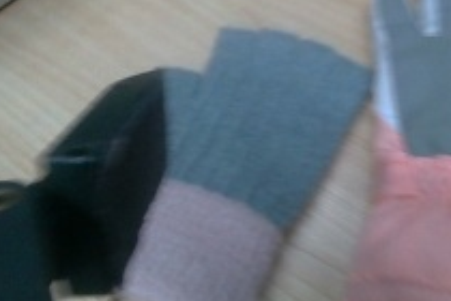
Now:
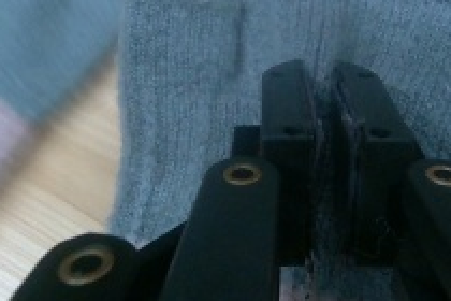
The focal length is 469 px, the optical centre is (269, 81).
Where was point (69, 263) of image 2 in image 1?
on the gripper
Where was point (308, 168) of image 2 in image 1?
on the gripper
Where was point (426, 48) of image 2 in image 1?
out of view
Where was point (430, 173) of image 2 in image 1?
on the gripper
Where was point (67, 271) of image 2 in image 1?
on the gripper
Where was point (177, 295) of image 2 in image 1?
on the gripper
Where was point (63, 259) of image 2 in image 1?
on the gripper
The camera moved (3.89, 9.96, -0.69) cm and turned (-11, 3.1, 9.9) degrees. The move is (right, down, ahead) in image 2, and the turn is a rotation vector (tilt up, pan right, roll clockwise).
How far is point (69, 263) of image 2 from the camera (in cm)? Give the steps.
Match in image 1: it moves with the camera, so can't triangulate
Depth by eye ≈ 5.5 cm
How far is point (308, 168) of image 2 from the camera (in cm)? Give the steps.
Match in image 1: it moves with the camera, so can't triangulate
Depth by eye ≈ 7.4 cm
